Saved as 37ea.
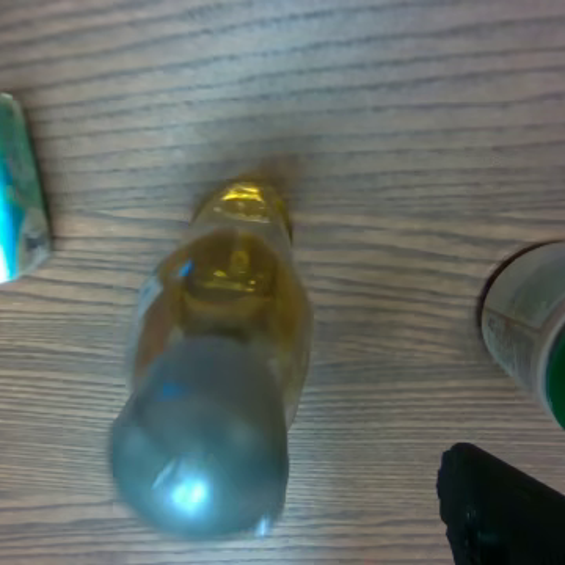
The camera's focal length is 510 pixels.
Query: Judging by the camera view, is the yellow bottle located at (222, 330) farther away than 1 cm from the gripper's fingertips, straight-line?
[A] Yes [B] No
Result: A
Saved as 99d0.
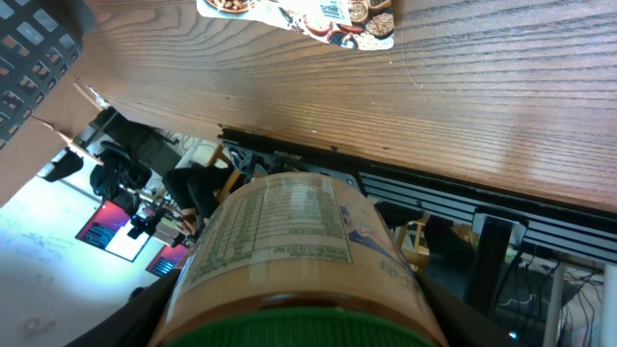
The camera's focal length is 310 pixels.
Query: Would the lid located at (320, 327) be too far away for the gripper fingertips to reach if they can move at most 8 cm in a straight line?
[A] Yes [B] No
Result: B
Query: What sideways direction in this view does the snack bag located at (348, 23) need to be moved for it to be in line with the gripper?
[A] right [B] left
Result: B
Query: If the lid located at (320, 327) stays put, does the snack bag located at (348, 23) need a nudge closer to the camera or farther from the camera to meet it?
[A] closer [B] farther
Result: A
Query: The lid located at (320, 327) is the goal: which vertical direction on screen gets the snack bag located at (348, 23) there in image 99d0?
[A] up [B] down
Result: B
